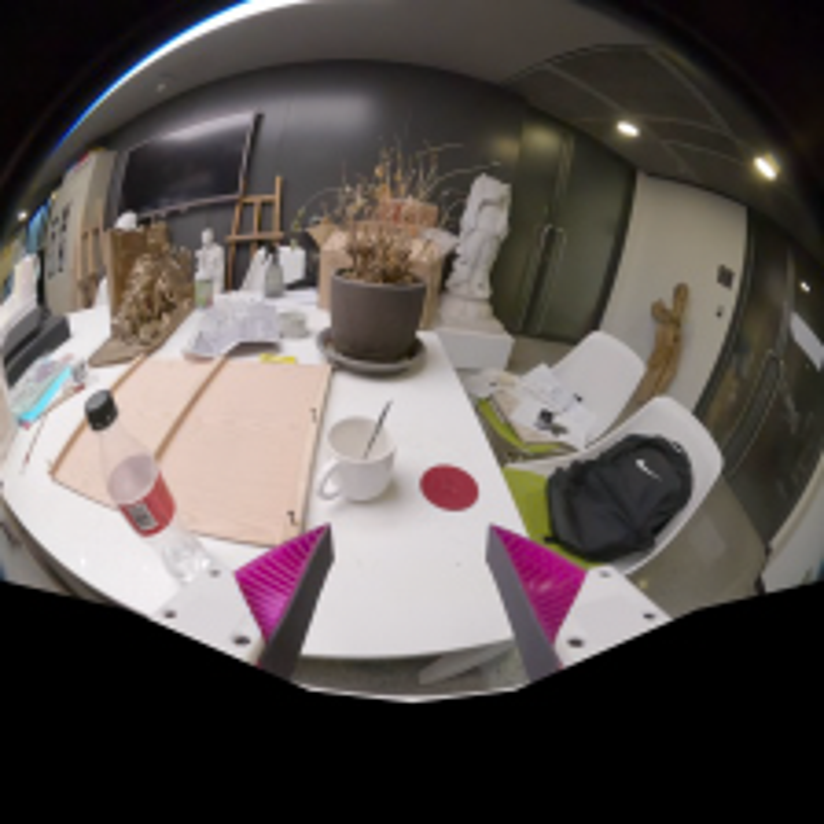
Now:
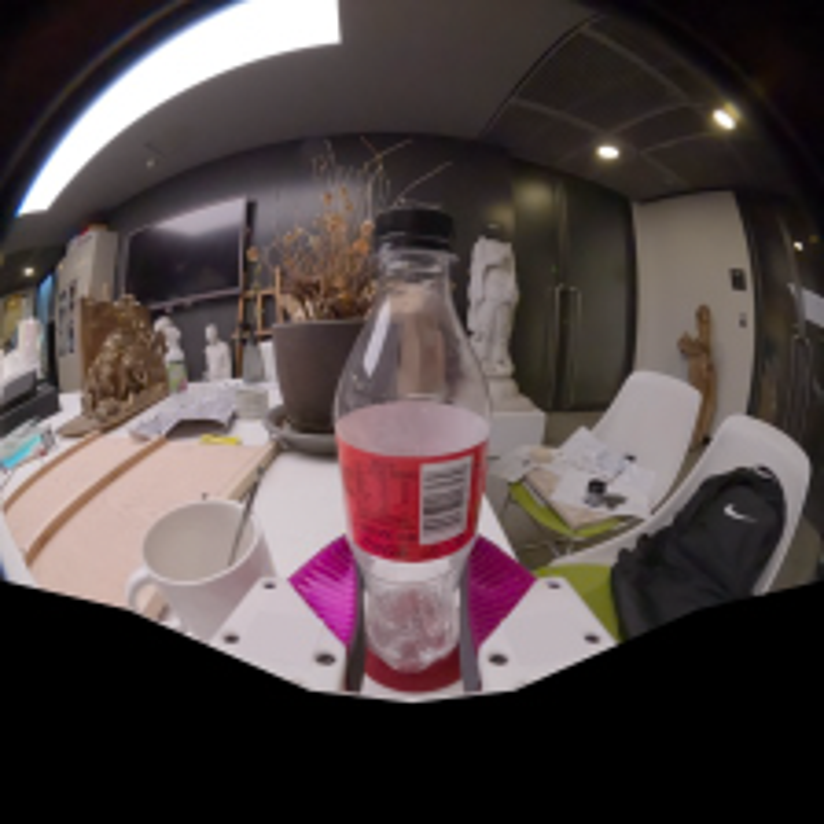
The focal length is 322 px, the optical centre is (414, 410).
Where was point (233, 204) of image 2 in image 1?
[240, 116]
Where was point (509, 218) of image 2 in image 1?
[513, 154]
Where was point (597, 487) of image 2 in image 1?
[547, 416]
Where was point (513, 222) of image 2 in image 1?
[516, 158]
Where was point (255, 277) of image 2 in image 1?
[255, 184]
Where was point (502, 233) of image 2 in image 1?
[503, 171]
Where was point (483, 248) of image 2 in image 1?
[483, 184]
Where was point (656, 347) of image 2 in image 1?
[630, 302]
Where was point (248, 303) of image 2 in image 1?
[245, 208]
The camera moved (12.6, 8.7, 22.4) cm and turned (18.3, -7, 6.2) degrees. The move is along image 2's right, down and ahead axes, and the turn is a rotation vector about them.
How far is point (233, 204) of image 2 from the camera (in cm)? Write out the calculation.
Same point in image 1: (240, 116)
Lens distortion: too large to triangulate
Depth by eye: about 195.4 cm
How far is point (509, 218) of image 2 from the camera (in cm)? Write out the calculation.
Same point in image 1: (513, 154)
Lens distortion: too large to triangulate
Depth by eye: about 250.1 cm
